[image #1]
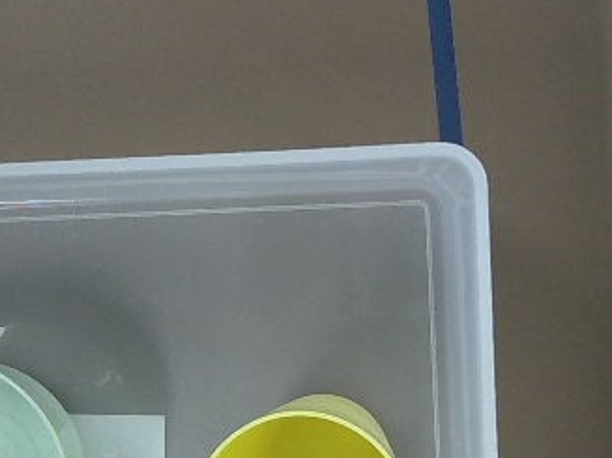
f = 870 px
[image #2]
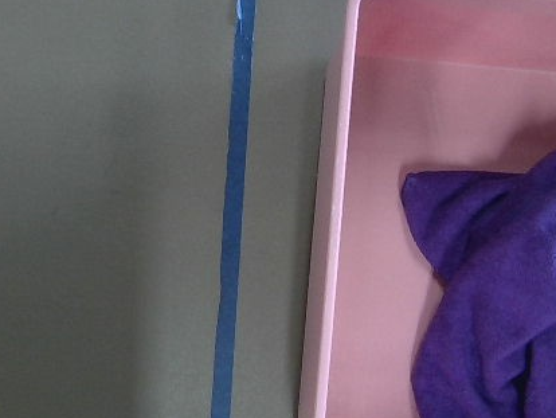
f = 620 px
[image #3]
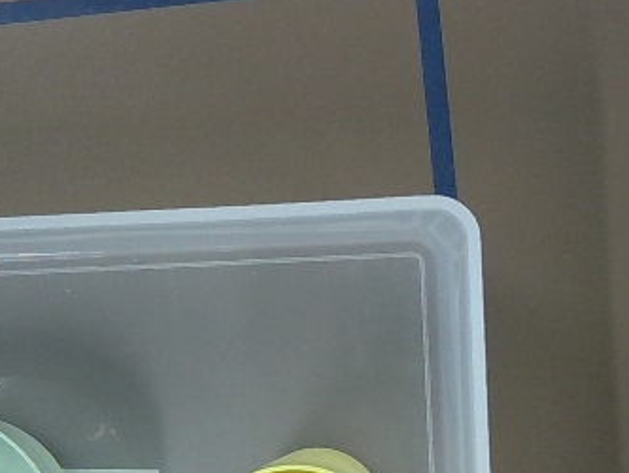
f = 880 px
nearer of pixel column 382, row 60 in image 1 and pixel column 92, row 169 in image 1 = pixel column 92, row 169 in image 1
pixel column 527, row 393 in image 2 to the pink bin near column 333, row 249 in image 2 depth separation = 2.8 inches
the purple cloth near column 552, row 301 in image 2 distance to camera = 11.0 inches
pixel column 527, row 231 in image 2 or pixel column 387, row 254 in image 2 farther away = pixel column 387, row 254 in image 2
